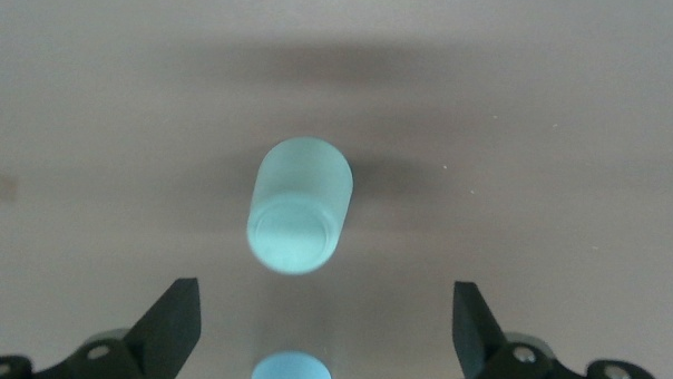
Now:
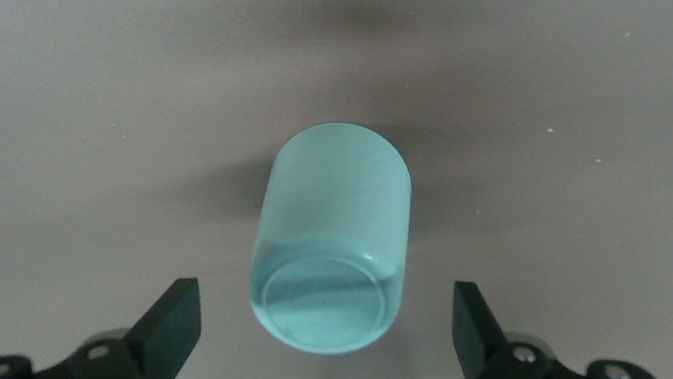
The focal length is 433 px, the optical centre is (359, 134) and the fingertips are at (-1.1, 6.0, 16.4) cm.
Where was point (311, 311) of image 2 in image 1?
[284, 239]
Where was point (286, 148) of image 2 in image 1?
[272, 151]
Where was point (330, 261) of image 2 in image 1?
[299, 209]
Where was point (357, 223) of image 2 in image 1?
[316, 190]
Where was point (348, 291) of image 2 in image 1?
[307, 229]
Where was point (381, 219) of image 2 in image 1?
[331, 193]
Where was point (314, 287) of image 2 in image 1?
[287, 225]
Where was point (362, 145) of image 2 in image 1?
[325, 152]
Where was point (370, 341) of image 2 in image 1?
[318, 265]
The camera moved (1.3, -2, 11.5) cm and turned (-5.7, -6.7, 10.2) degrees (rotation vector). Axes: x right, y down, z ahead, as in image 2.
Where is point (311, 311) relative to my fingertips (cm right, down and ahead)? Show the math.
Same point in image 1: (284, 239)
Lens distortion: small
With the camera's turn undone = (284, 239) rotated by (5.7, 6.7, -10.2) degrees = (351, 200)
Shift in y = 200 - 311 = -111 px
Pixels from centre = 200 - 134 = 66 px
Depth = (focal length × move down - pixels from centre × move ahead) / shift = (433 × (-2) - 66 × 11.5) / (-111) = (-866 - 759) / (-111) = -1625 / (-111) = 14.6 cm
Right of the camera = (x - centre x) × depth / focal length = (311 - 359) × 14.6 / 433 = -1.6 cm
Down from the camera = (y - centre y) × depth / focal length = (311 - 134) × 14.6 / 433 = 6.0 cm
From the fingertips = (right, down, depth) - fingertips = (-1.6, 6.0, 14.6) - (-1.1, 6.0, 16.4) = (-0.5, 0.0, -1.8) cm
Would closing now pinch that exact spot? yes
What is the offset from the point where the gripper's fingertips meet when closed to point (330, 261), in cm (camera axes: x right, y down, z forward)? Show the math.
Same point in image 1: (299, 209)
Lens distortion: small
With the camera's turn undone = (299, 209) rotated by (5.7, 6.7, -10.2) degrees = (360, 170)
Shift in y = 170 - 261 = -91 px
Pixels from centre = 170 - 134 = 36 px
Depth = (focal length × move down - pixels from centre × move ahead) / shift = (433 × (-2) - 36 × 11.5) / (-91) = (-866 - 414) / (-91) = -1280 / (-91) = 14.1 cm
Right of the camera = (x - centre x) × depth / focal length = (330 - 359) × 14.1 / 433 = -0.9 cm
Down from the camera = (y - centre y) × depth / focal length = (261 - 134) × 14.1 / 433 = 4.1 cm
From the fingertips = (right, down, depth) - fingertips = (-0.9, 4.1, 14.1) - (-1.1, 6.0, 16.4) = (0.2, -1.9, -2.3) cm
Would closing now pinch that exact spot? no
